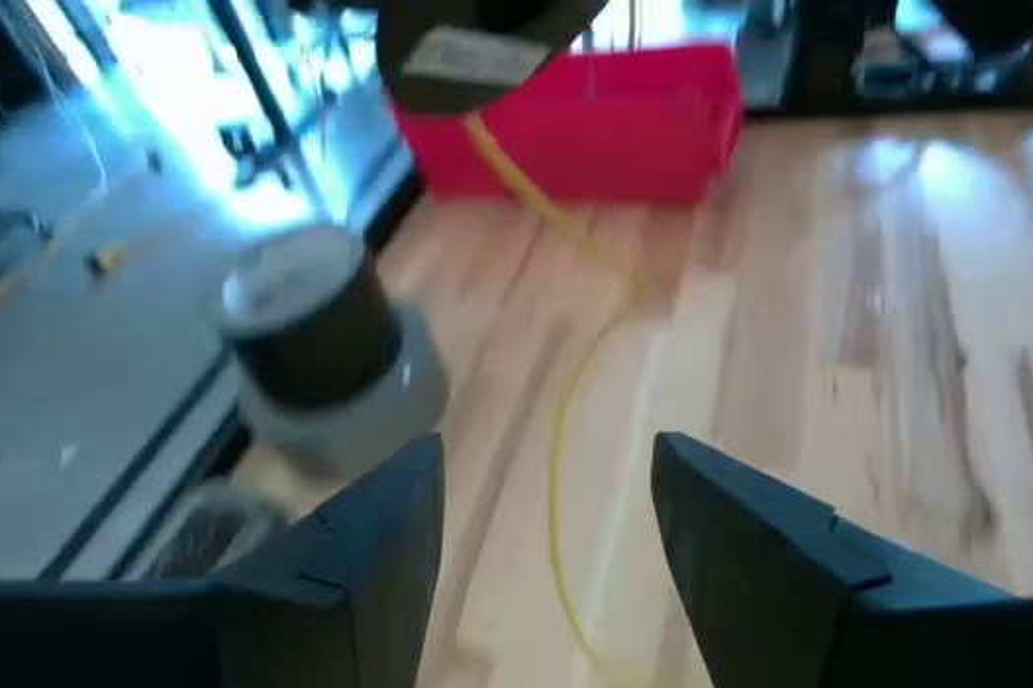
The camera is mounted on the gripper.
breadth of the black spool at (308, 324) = 9.5 centimetres
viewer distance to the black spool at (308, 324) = 35.5 centimetres
